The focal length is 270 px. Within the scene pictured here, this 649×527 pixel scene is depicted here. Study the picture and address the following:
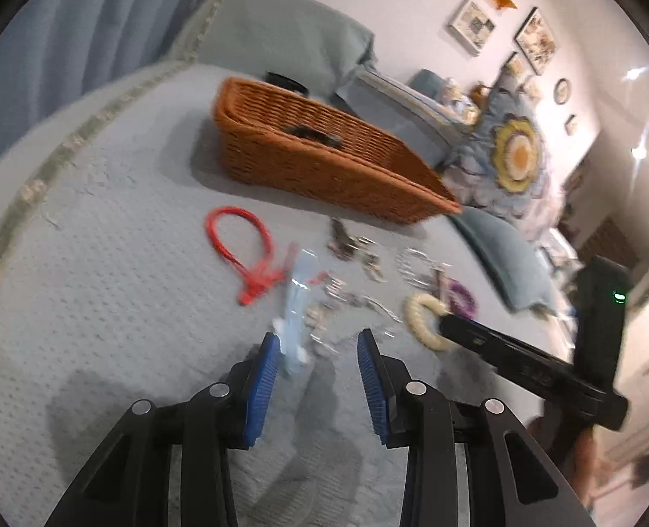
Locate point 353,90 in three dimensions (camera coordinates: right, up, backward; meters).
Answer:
(0.120, 0.715, -0.930)

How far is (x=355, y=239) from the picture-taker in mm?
238

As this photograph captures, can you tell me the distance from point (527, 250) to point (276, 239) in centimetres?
56.4

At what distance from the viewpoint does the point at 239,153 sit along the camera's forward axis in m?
0.193

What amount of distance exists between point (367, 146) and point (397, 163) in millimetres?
53

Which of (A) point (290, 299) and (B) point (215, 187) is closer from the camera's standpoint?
(A) point (290, 299)

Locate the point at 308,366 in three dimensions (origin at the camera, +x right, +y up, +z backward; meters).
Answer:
(-0.009, -0.055, -0.135)

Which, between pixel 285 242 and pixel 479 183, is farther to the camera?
pixel 479 183

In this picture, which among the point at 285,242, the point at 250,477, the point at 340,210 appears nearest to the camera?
the point at 250,477

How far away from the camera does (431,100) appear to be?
706mm

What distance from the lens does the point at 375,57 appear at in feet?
3.359

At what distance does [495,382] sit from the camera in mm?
200

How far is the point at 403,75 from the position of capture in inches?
46.82

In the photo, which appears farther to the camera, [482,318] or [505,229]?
[505,229]

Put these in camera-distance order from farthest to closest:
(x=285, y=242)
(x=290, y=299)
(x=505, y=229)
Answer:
(x=505, y=229)
(x=285, y=242)
(x=290, y=299)

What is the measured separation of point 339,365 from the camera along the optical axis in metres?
0.145

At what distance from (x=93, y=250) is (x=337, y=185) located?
8.08 inches

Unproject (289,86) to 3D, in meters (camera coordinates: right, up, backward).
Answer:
(-0.129, 0.671, -0.843)

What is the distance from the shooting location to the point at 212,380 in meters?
0.106

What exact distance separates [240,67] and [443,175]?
0.883m

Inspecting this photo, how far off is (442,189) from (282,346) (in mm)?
290

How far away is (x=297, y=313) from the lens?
0.511 ft

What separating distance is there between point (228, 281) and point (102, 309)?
75 mm
